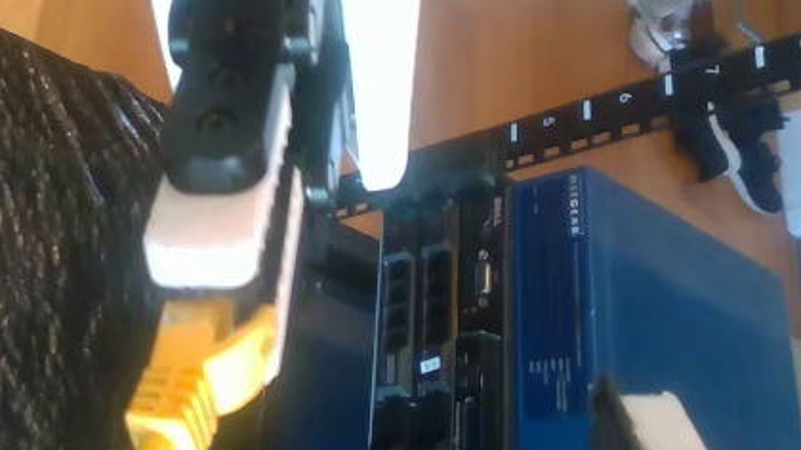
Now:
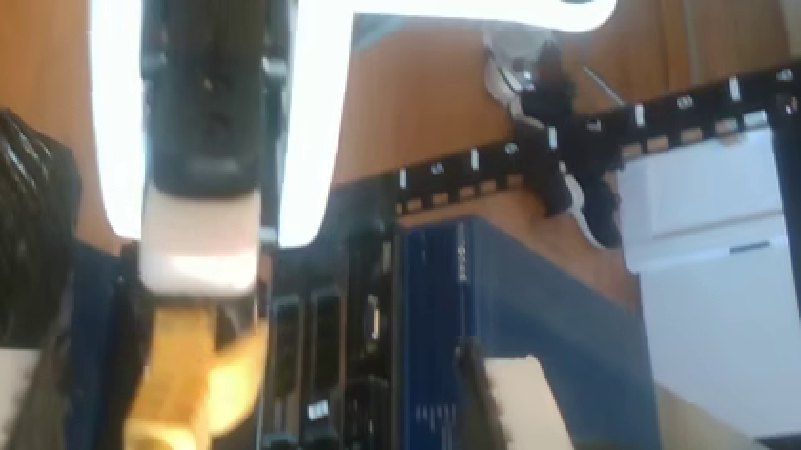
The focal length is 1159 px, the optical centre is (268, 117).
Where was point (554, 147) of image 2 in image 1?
[670, 96]
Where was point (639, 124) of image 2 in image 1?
[760, 67]
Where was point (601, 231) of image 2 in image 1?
[760, 194]
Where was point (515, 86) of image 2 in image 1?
[665, 47]
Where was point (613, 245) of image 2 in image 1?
[774, 209]
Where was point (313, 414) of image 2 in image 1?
[425, 369]
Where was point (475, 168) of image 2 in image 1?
[588, 120]
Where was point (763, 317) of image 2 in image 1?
out of view
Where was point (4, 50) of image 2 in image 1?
[139, 29]
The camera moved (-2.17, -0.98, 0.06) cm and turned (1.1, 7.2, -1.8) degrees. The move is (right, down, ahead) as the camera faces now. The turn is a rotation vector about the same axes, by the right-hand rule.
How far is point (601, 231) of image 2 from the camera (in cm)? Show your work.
Same point in image 1: (760, 194)
Lens distortion: small
With the camera's turn undone = (760, 194) rotated by (-1.1, -7.2, 1.8) degrees = (594, 225)
Parallax in x = 594 − 601 = -7 px, too small to triangulate
Depth ≈ 311.6 cm
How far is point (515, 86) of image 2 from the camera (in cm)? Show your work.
Same point in image 1: (665, 47)
Lens distortion: small
With the camera's turn undone = (665, 47) rotated by (-1.1, -7.2, 1.8) degrees = (510, 81)
Parallax in x = 510 − 515 = -5 px, too small to triangulate
Depth ≈ 302.7 cm
